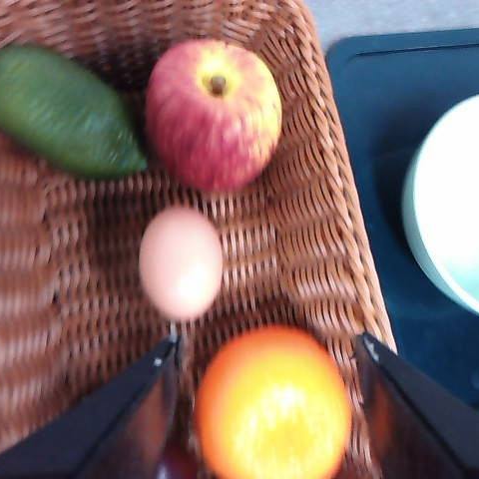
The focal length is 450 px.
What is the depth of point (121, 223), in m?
0.265
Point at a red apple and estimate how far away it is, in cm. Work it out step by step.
Location: (213, 110)
Opposite edges: (213, 40), (213, 190)
Span in pixels = 190 - 40 = 150 px
Physical span ≈ 7.5 cm
Distance = focal length × physical span / span in pixels = 450 × 7.5 / 150 = 22.5 cm
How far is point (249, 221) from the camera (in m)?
0.282
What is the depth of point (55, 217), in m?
0.257
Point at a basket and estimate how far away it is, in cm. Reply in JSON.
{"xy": [48, 314], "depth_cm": 24.1}
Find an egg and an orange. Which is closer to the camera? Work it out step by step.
Egg: at (182, 253), depth ≈ 23.2 cm
Orange: at (272, 413), depth ≈ 20.8 cm
Comparison: 20.8 < 23.2
Closer: orange
